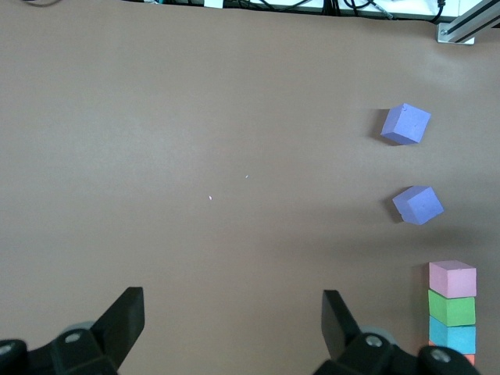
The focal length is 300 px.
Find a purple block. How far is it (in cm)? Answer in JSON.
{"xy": [405, 125], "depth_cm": 59.8}
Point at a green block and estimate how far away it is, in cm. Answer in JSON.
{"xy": [451, 312], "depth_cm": 62.2}
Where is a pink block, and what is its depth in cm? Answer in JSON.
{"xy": [451, 277], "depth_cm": 61.5}
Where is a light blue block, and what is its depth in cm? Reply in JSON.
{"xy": [458, 337], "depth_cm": 62.6}
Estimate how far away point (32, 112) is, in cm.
62.5
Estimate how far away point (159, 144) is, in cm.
64.1
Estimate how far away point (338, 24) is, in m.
0.647
